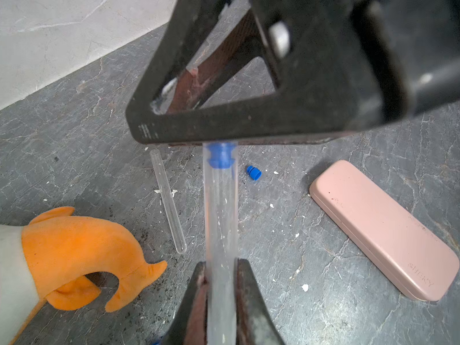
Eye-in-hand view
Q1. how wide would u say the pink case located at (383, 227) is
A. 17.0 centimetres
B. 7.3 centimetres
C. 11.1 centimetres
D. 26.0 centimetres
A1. B.

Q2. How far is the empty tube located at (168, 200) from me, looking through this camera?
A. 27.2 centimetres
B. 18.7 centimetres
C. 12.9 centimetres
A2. A.

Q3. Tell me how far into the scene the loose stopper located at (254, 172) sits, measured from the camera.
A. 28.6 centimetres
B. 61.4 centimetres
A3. A.

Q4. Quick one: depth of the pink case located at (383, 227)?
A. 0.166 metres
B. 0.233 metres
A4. B.

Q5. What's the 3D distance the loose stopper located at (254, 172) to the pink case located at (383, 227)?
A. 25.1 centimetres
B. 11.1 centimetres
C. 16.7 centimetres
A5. C.

